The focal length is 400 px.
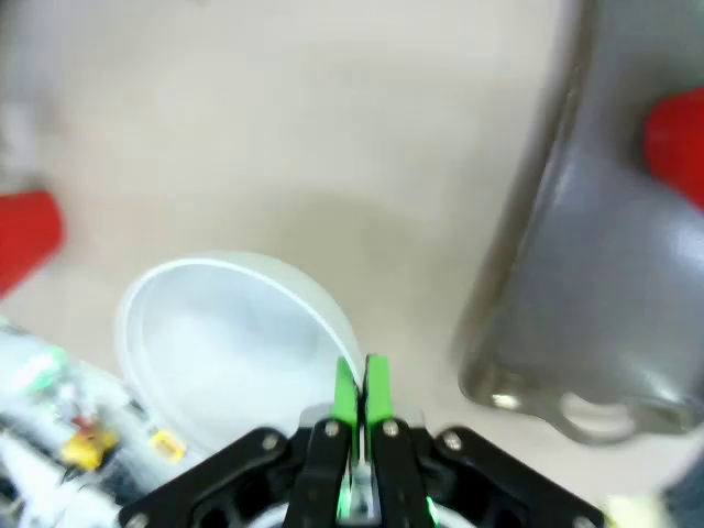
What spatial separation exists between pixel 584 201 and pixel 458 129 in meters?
0.096

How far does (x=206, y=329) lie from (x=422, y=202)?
15.1 centimetres

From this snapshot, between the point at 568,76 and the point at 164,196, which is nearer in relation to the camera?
the point at 568,76

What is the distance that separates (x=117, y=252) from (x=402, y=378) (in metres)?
0.256

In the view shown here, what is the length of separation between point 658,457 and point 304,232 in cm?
43.7

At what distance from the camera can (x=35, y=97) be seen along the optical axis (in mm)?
242

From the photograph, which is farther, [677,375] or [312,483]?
[677,375]

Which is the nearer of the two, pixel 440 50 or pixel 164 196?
pixel 440 50

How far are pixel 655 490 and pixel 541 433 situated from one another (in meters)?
0.237

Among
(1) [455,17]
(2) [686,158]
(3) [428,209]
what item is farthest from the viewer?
(3) [428,209]

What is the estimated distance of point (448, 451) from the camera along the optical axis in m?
0.094

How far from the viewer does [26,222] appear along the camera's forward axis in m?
0.235

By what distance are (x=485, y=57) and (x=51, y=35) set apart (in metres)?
0.340

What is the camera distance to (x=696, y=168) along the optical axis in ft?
0.459

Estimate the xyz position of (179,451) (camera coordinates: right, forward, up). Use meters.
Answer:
(-0.294, 0.571, -0.296)

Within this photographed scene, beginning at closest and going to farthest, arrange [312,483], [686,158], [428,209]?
[312,483] < [686,158] < [428,209]

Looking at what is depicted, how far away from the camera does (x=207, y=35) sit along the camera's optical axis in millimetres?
216

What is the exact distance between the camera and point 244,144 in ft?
0.805

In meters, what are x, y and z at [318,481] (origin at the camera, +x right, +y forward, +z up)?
(-0.009, 0.082, -0.047)

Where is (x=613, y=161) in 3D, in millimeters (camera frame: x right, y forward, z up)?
(166, 215, 72)

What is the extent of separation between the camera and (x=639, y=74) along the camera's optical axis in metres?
0.189

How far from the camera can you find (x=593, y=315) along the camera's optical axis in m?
0.261

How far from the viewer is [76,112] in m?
0.246
